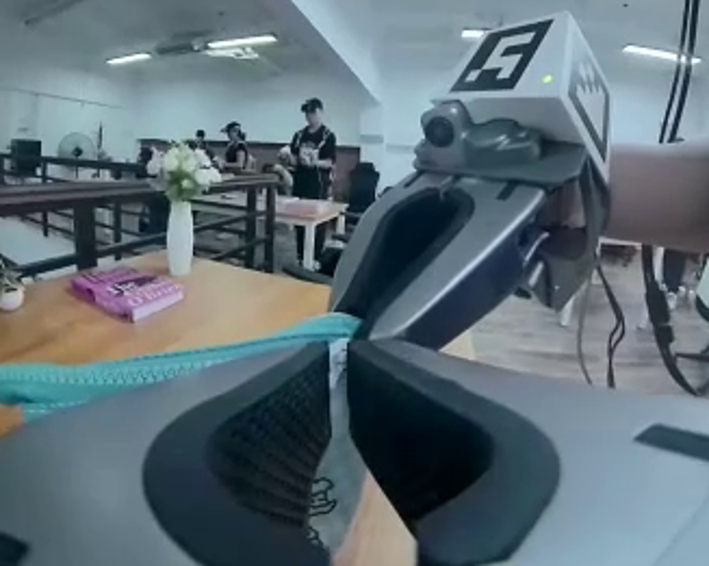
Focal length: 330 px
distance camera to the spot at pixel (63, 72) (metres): 3.5
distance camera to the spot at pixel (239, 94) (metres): 4.5
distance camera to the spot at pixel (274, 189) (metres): 2.0
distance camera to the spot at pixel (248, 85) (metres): 4.4
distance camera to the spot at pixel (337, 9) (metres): 2.3
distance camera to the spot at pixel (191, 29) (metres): 3.7
